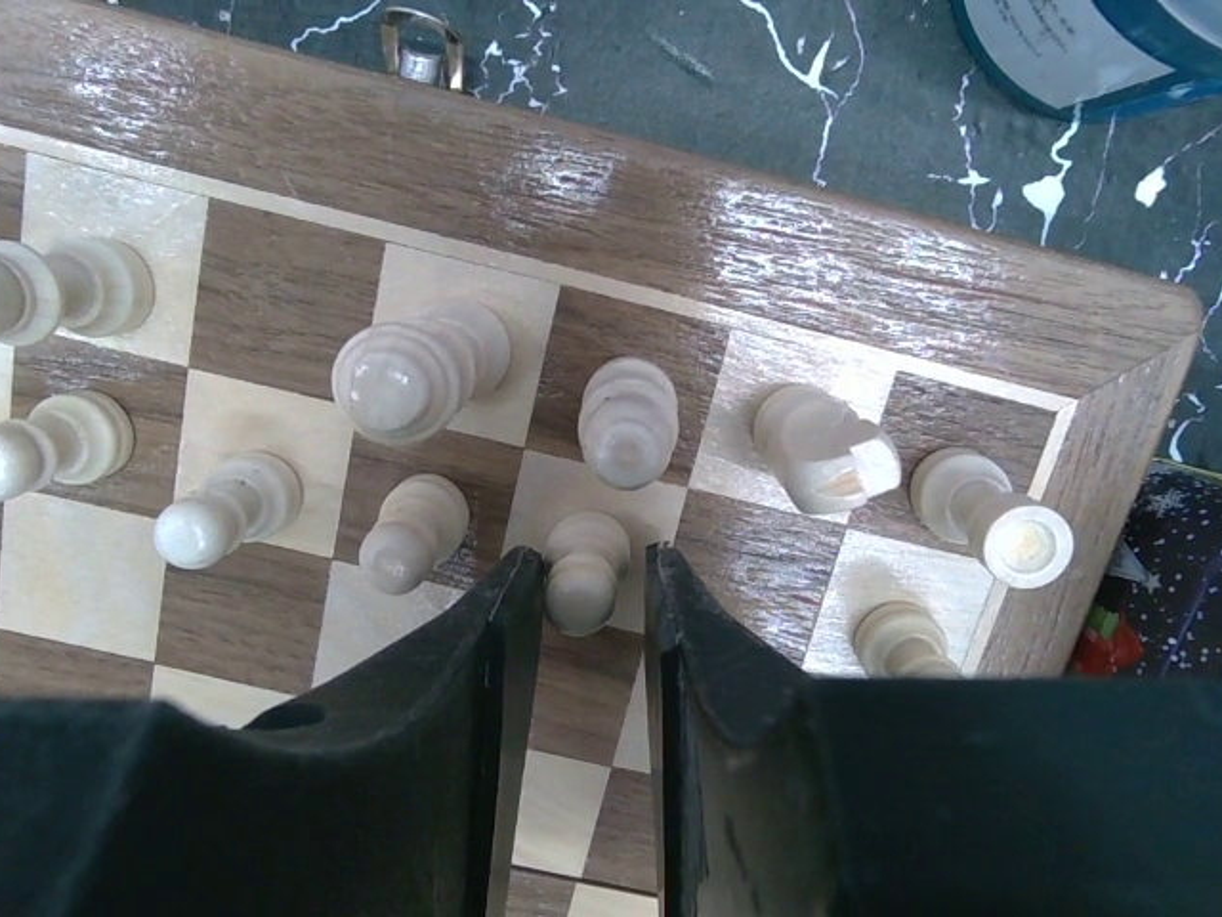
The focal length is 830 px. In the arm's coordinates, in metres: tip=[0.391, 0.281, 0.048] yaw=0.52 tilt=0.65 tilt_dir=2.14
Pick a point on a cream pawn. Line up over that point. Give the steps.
Cream pawn: at (585, 574)
Going straight down, the gripper lands at: (588, 565)
Gap right in the picture ≈ 0.000 m
Gap up in the picture ≈ 0.000 m
Picture right, in the arm's axes = (cos(yaw), sin(yaw)) = (cos(0.52), sin(0.52)) = (0.868, 0.497)
Picture up, in the arm's axes = (-sin(yaw), cos(yaw)) = (-0.497, 0.868)
Move = gap right × picture right + gap up × picture up = 0.000 × (0.868, 0.497) + 0.000 × (-0.497, 0.868) = (0.000, 0.000) m
New position = tip + move = (0.391, 0.281) + (0.000, 0.000) = (0.391, 0.281) m
Distance to move = √(0.000² + 0.000²) = 0.000 m
Lined up already (within 0.02 m)? 0.000 < 0.02, so yes
